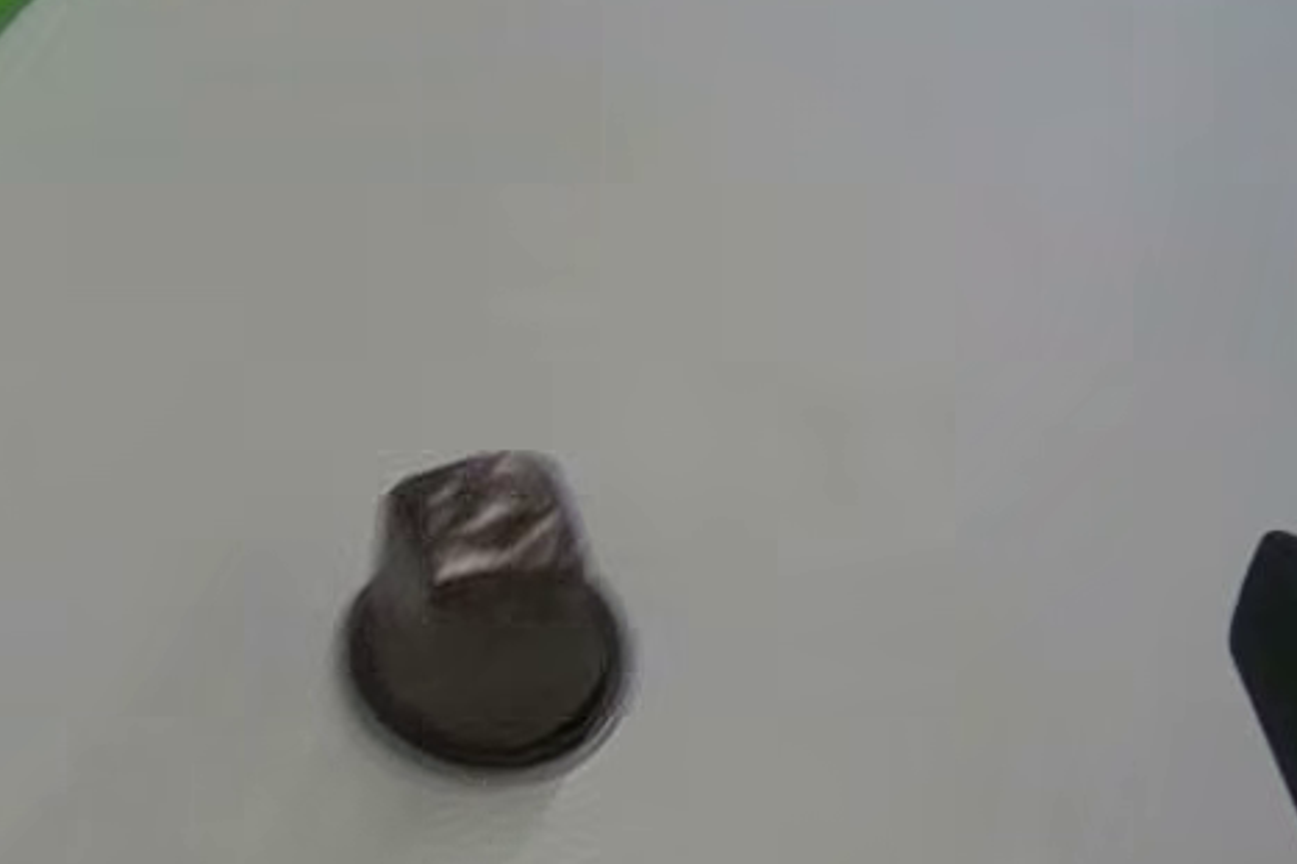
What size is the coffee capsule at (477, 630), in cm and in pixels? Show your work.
Real size ~ 3.8 cm
Edges: (424, 470), (524, 771)
Size in pixels = sqrt((524 - 424)**2 + (771 - 470)**2) = 317 px
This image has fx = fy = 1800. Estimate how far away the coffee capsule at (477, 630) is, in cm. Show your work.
Depth = focal length * real size / size in pixels = 1800 * 3.8 / 317 = 21.6 cm
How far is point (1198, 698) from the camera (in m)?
0.21
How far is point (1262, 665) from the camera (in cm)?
11.7
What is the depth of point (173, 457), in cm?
24.5
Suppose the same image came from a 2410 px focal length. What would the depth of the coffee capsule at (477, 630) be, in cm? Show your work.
Depth = focal length * real size / size in pixels = 2410 * 3.8 / 317 = 28.9 cm
